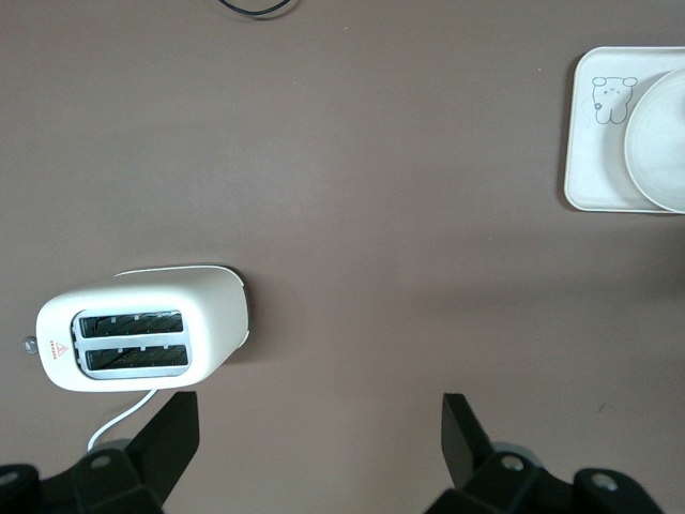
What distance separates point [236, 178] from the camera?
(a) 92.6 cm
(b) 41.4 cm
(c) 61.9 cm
(c) 61.9 cm
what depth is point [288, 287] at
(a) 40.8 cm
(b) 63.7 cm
(b) 63.7 cm
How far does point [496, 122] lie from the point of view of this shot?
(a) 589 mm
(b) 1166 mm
(a) 589 mm
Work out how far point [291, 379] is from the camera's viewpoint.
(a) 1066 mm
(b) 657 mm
(b) 657 mm
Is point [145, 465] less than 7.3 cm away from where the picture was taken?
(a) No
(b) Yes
(a) No
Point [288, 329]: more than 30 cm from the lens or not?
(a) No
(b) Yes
(b) Yes
